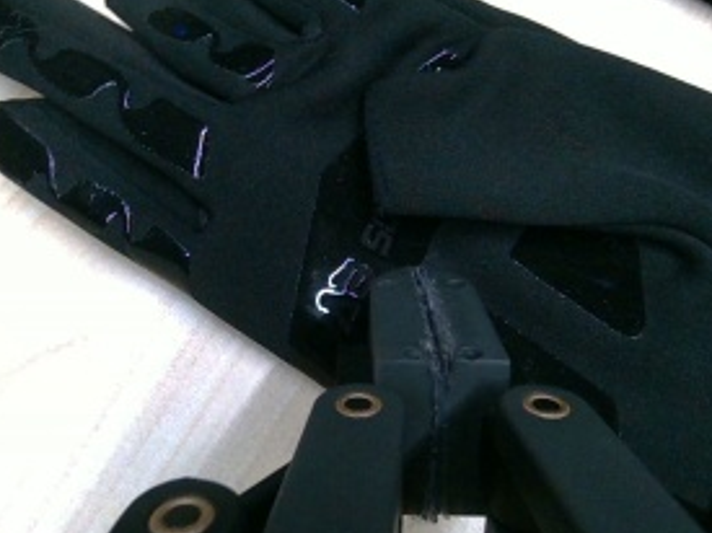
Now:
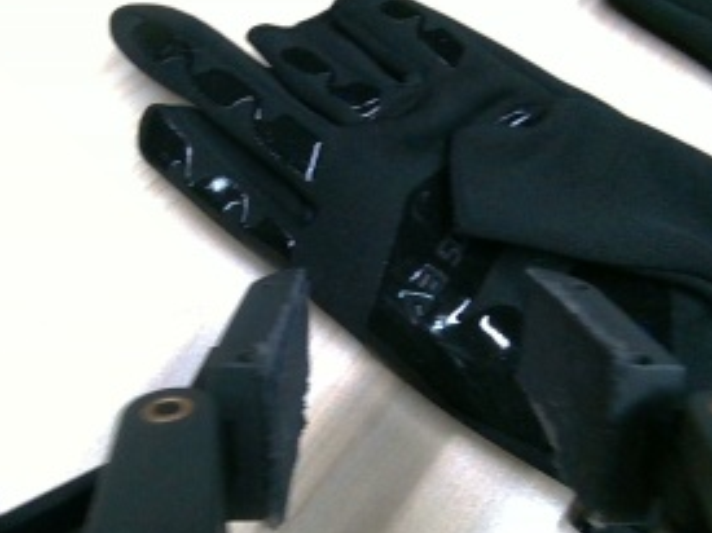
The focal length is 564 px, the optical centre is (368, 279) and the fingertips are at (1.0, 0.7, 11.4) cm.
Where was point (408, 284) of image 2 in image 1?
[331, 286]
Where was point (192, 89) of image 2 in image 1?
[40, 79]
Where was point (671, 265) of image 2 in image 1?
[635, 217]
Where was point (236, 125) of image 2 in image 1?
[101, 118]
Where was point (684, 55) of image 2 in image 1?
out of view
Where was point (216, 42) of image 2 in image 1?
[66, 13]
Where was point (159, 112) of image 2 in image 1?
[6, 112]
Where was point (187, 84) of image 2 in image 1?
[33, 73]
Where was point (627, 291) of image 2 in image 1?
[590, 252]
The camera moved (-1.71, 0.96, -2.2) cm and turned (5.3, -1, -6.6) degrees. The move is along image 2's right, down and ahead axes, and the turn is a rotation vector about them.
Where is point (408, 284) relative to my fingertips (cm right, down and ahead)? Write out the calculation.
Match in image 1: (331, 286)
Lens distortion: small
With the camera's turn undone = (331, 286) rotated by (-5.3, 1, 6.6) degrees = (337, 334)
Disparity in x = 337 - 408 = -71 px
Pixels from centre = 337 - 368 = -31 px
Depth = (focal length × move right - pixels from centre × move ahead) / disparity = (564 × (-1.71) - (-31) × (-2.2)) / (-71) = (-964.44 - 68.2) / (-71) = -1032.64 / (-71) = 14.5 cm
Right of the camera = (x - centre x) × depth / focal length = (408 - 368) × 14.5 / 564 = 1.0 cm
Down from the camera = (y - centre y) × depth / focal length = (284 - 279) × 14.5 / 564 = 0.1 cm
From the fingertips = (right, down, depth) - fingertips = (1.0, 0.1, 14.5) - (1.0, 0.7, 11.4) = (0.0, -0.6, 3.1) cm
Is that point where the fingertips would close? no
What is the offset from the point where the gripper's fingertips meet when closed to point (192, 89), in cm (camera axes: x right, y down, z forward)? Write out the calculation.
Match in image 1: (40, 79)
Lens distortion: small
With the camera's turn undone = (40, 79) rotated by (-5.3, 1, 6.6) degrees = (84, 104)
Disparity in x = 84 - 192 = -108 px
Pixels from centre = 84 - 368 = -284 px
Depth = (focal length × move right - pixels from centre × move ahead) / disparity = (564 × (-1.71) - (-284) × (-2.2)) / (-108) = (-964.44 - 624.8) / (-108) = -1589.24 / (-108) = 14.7 cm
Right of the camera = (x - centre x) × depth / focal length = (192 - 368) × 14.7 / 564 = -4.6 cm
Down from the camera = (y - centre y) × depth / focal length = (89 - 279) × 14.7 / 564 = -5.0 cm
From the fingertips = (right, down, depth) - fingertips = (-4.6, -5.0, 14.7) - (1.0, 0.7, 11.4) = (-5.6, -5.7, 3.3) cm
Is that point where the fingertips would close? no
